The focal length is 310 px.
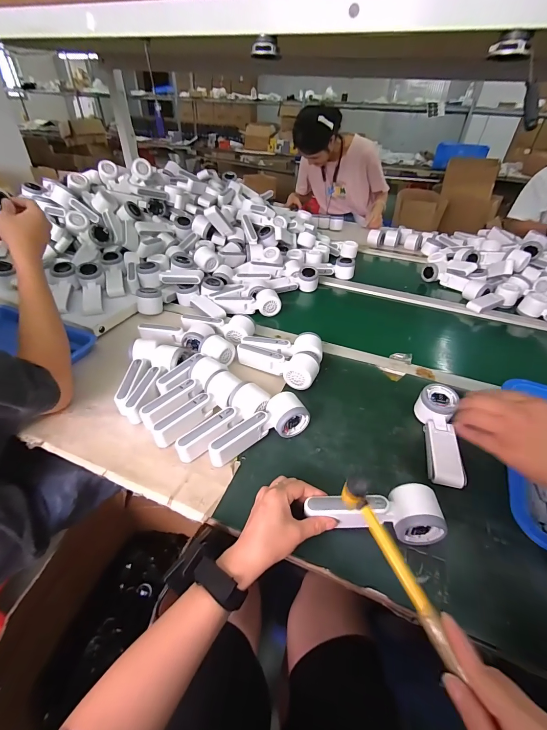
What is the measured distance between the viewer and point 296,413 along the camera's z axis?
1.617ft

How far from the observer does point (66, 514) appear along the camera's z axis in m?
0.620

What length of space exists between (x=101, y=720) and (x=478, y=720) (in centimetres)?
30.2

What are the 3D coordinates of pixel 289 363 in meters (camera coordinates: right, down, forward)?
(0.032, -0.003, 0.601)

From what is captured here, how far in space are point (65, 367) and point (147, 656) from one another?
428 mm

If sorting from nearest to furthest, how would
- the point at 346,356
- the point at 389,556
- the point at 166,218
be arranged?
the point at 389,556 → the point at 346,356 → the point at 166,218

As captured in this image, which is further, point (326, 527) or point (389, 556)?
point (326, 527)

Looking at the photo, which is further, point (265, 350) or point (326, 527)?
point (265, 350)

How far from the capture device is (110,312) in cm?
74.3

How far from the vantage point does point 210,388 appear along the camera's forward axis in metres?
0.539

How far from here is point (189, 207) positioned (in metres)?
1.011

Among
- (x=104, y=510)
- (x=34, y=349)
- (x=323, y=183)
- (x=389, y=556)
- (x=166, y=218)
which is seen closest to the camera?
(x=389, y=556)

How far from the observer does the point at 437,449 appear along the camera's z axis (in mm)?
473

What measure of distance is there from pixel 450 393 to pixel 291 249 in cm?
71.3

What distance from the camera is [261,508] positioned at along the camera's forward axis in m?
0.365

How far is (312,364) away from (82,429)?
0.408 m

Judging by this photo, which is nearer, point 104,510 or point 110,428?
point 110,428

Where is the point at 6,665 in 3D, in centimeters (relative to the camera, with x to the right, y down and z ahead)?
(-52.2, 58.5, 61.0)

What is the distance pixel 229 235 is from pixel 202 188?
25.9 cm

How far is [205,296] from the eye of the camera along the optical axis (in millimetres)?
802

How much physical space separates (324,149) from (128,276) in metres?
1.141

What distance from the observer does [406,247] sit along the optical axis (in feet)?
4.099

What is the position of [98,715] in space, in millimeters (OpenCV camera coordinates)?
(-150, 298, 266)
